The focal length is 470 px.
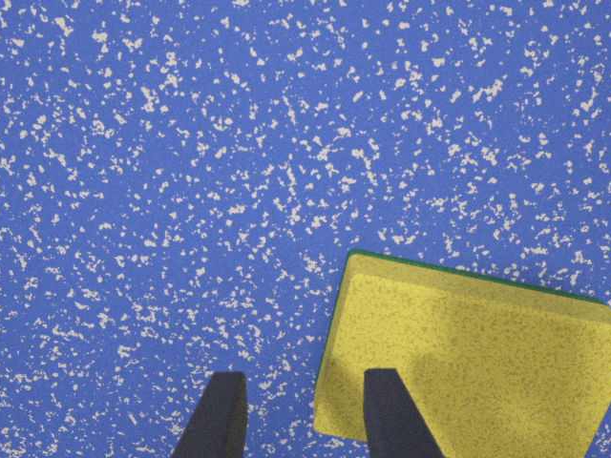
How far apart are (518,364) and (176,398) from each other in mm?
147

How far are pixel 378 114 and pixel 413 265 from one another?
6.0 cm

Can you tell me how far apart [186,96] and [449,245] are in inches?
4.62

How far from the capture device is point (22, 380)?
21.7 cm

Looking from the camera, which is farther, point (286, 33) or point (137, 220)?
point (137, 220)

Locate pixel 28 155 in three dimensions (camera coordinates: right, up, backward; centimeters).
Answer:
(-10.8, 2.9, -18.4)

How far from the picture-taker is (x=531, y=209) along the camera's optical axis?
184 millimetres

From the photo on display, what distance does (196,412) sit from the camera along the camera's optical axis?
0.281ft

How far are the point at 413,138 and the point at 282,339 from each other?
101 mm

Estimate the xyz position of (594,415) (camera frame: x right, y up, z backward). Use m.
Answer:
(0.110, -0.071, -0.178)

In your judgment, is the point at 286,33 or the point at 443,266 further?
the point at 443,266

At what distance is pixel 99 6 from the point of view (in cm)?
16.7

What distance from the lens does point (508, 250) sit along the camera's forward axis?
0.190m

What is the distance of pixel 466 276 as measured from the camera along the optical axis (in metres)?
0.188

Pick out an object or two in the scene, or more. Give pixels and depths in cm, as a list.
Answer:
- sponge (473,357): 17.2 cm

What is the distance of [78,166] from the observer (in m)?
0.185

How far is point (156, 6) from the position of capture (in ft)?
0.546
